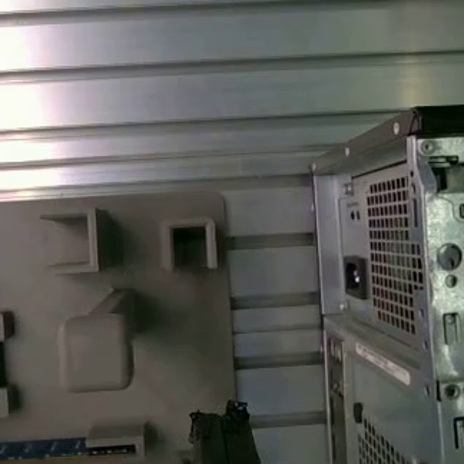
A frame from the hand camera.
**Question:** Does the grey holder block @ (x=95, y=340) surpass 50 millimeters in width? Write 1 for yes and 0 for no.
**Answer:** 0

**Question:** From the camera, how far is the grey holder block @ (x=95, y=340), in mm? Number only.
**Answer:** 230

